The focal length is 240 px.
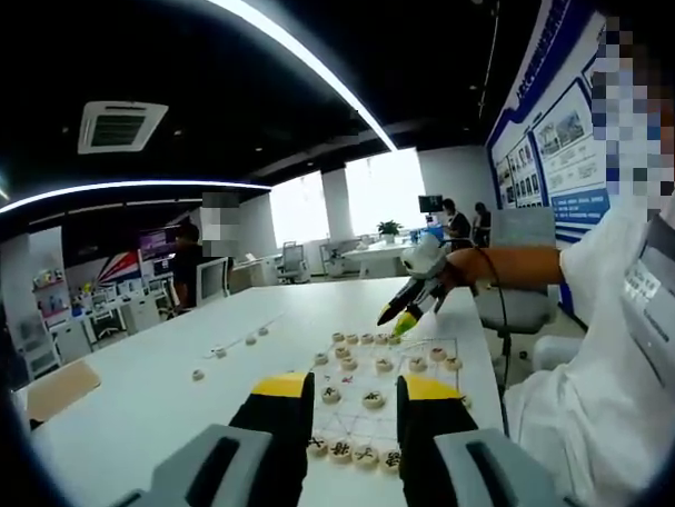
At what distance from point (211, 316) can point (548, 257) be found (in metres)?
1.091

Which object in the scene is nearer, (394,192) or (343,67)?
(343,67)

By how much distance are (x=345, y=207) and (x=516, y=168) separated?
3.570 metres

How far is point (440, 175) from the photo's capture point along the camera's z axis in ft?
14.028

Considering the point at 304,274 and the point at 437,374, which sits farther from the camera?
the point at 304,274

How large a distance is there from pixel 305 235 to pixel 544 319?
5.258 metres

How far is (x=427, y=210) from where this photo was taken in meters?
4.309

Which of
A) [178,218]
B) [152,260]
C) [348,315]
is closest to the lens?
[348,315]

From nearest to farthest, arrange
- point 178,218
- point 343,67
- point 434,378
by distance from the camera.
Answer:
point 434,378, point 343,67, point 178,218

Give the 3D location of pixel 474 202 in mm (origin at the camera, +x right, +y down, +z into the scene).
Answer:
(2672, -1039, 4007)

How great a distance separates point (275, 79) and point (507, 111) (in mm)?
2975

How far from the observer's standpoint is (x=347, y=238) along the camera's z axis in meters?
5.178

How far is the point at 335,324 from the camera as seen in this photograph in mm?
579

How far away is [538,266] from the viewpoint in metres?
0.352

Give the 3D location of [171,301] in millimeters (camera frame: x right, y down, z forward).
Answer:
(-2956, 798, 3361)

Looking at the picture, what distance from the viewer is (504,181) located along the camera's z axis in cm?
308.9

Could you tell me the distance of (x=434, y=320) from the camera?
0.483 m

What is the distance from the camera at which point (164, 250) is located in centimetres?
259.0

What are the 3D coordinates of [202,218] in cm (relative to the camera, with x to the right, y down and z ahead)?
(-360.0, -98.2, 552.4)

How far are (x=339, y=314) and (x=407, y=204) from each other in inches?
170.98

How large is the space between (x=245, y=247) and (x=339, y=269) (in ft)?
10.103

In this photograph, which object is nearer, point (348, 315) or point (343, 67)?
point (348, 315)

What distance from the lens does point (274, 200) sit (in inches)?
234.06
